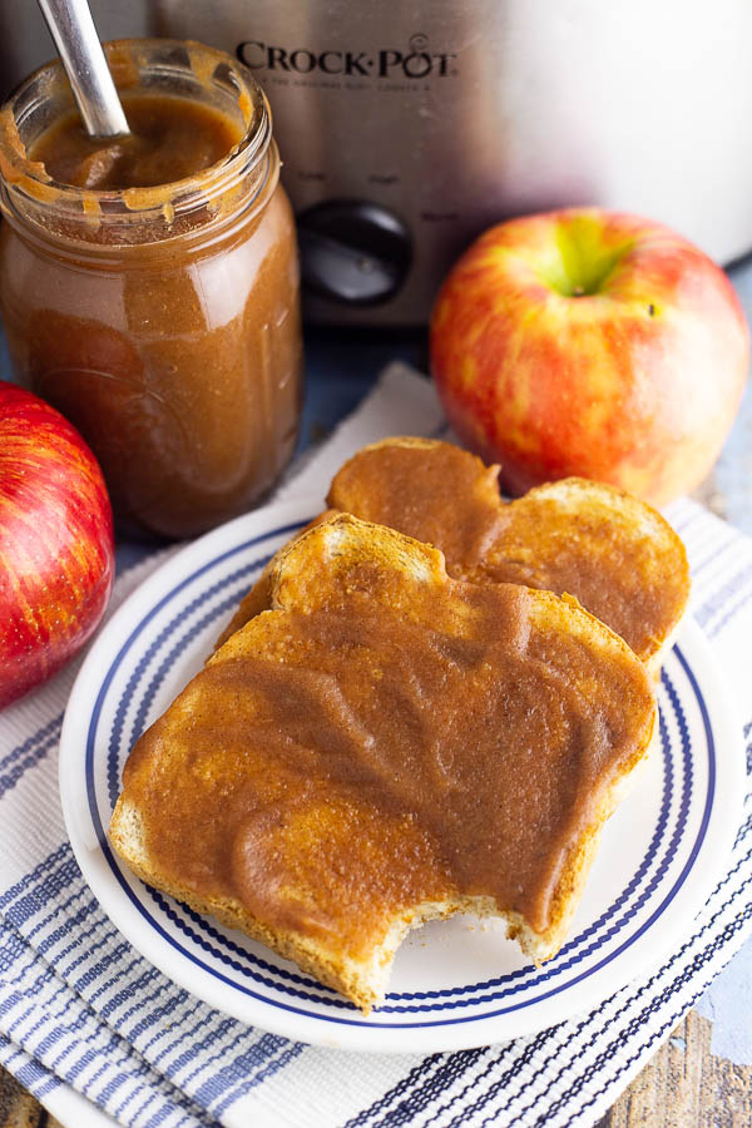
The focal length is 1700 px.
From the slice of toast at column 385, row 758, how far is the surface at column 578, row 498, in mm? A rough figure will do. Number only. 102
The surface at column 614, row 928 from the crock pot control knob at column 354, row 251, distance, in mm? A rough figure will do. Number only. 223
What is the distance between the camera and the crock pot control knob at column 354, row 251, in mm? A rough figure will do. Number only. 525
Report the point-to-point distance between the surface at column 88, row 847 and the surface at column 252, row 192. In mm, please. A rough figure will do. Number only. 176
Is the gap between the camera and the slice of toast at column 385, row 758 smaller than 700 mm? Reply YES or NO. YES
How far does the surface at column 578, row 498 lie from the point of view of this shot, in mm? A rough figure will do. Number only. 474
How much distance separates the camera from the surface at column 614, row 928, in mm? A rough figure will do. Number only. 422
